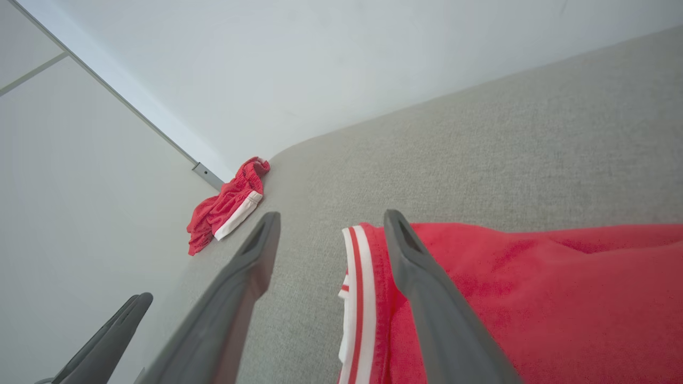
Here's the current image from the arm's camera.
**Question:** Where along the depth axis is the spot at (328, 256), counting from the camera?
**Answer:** Approximately 25.0 cm.

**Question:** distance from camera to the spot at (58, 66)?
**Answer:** Maybe 78.7 cm.

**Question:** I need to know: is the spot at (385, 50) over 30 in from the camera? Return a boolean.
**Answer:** false

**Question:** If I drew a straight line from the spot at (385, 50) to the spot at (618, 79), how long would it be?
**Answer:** It's about 37.8 cm.

